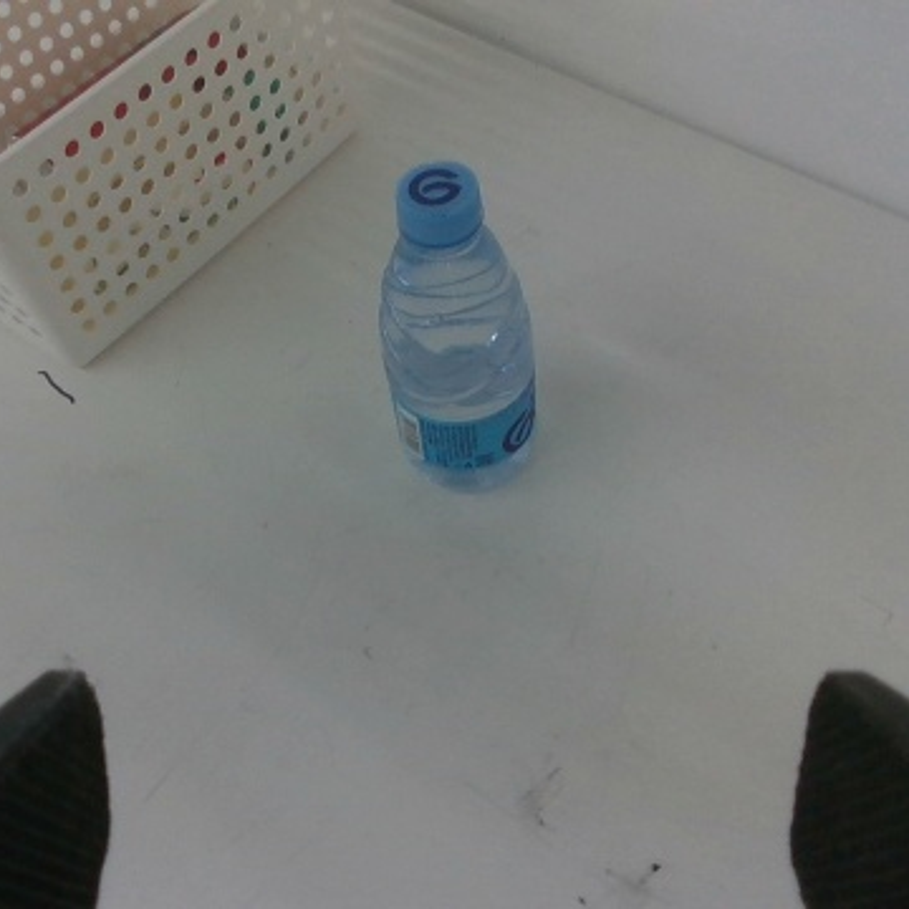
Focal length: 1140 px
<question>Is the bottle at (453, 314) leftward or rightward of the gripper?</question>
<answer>right</answer>
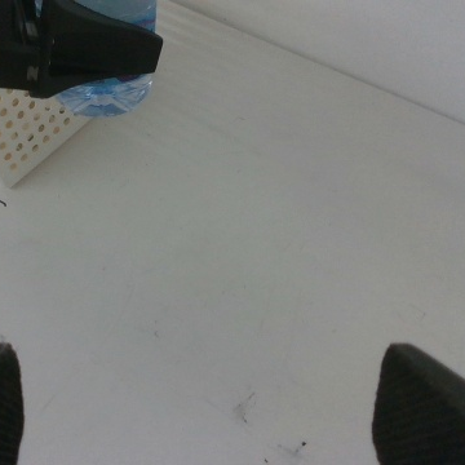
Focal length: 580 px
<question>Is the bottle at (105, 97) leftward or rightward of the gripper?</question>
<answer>left</answer>
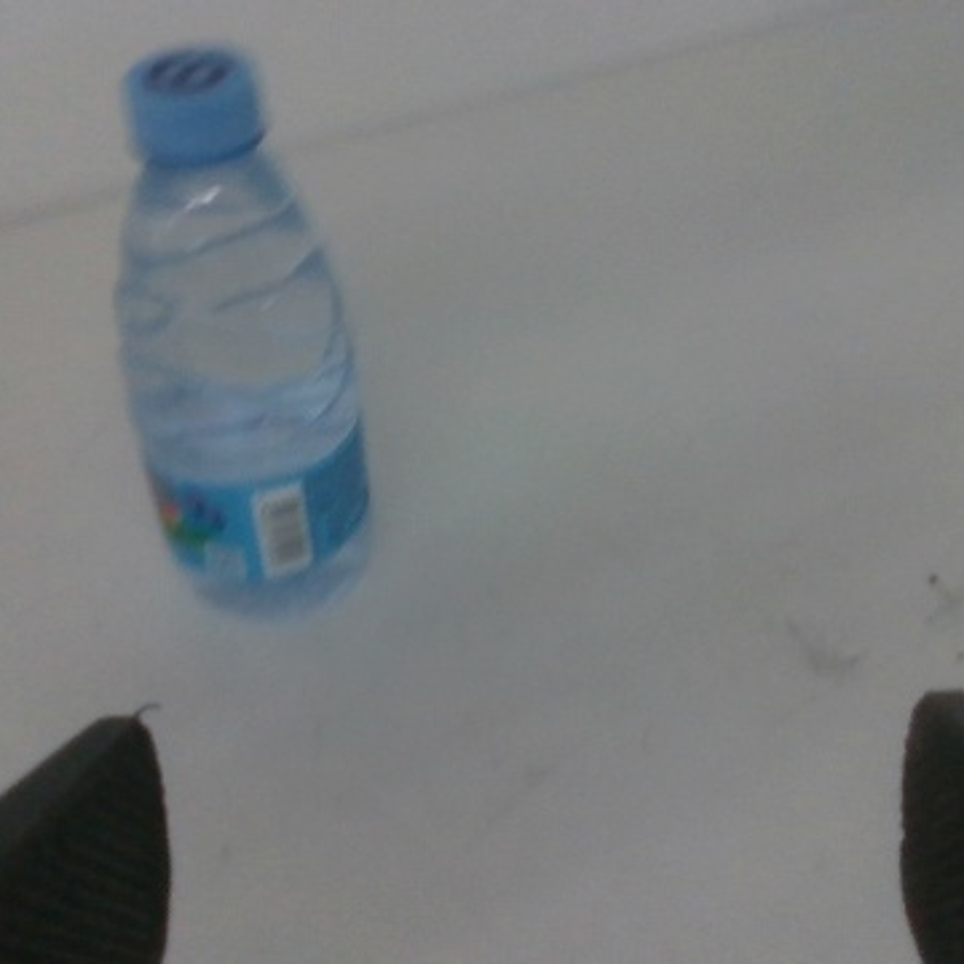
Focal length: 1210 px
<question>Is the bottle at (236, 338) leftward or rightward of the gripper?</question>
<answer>left</answer>
